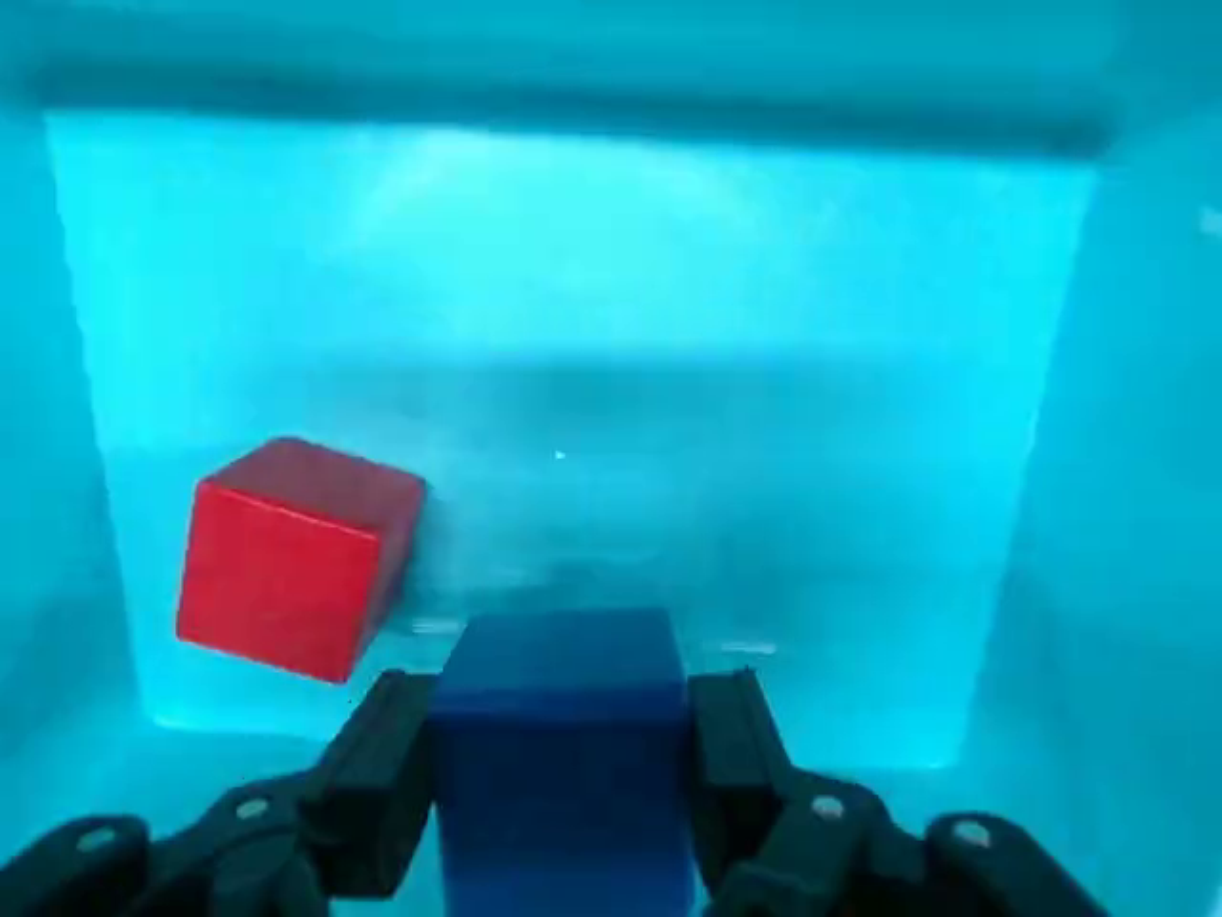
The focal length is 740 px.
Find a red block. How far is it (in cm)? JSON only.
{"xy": [302, 526], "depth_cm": 19.1}
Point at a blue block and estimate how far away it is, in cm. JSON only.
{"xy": [562, 717], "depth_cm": 12.1}
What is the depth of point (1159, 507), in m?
0.183
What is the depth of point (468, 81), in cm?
20.0
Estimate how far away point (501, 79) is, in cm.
19.8
